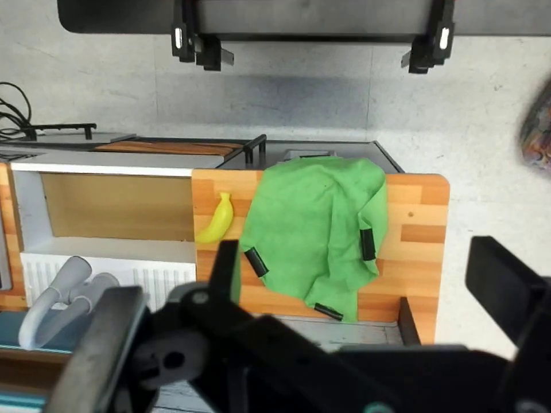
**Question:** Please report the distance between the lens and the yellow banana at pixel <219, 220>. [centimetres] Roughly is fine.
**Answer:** 66 centimetres.

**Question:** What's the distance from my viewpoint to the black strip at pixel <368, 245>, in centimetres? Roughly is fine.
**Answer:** 61 centimetres.

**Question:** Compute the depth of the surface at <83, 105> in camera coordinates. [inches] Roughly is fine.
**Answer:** 51 inches.

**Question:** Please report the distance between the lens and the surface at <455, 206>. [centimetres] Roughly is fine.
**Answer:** 118 centimetres.

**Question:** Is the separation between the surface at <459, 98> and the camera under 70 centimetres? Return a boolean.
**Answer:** False

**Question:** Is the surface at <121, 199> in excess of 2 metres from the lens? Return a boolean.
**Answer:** False

